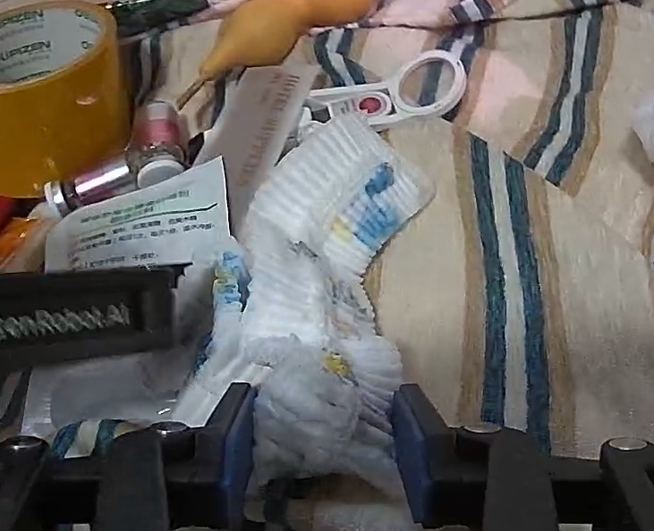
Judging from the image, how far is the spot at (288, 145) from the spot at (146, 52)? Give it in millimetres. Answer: About 130 millimeters.
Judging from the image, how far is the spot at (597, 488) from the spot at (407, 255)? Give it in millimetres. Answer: About 141 millimeters.
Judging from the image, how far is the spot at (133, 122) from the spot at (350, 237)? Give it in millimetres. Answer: About 145 millimeters.
